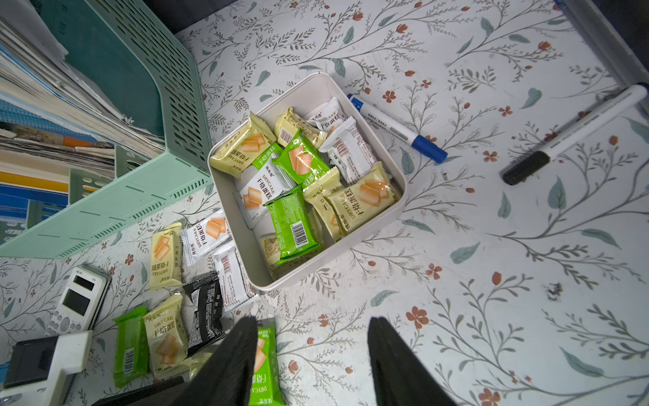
Would you mind estimating how wide the green cookie packet at column 301, row 161 is, in centimetres? Tell me briefly.
5.4 cm or so.

In the actual world, the storage box at column 316, row 89 is how far from the green cookie packet at column 301, row 161, in centimetres? Tell me briefly.
About 9.5 cm, straight-line.

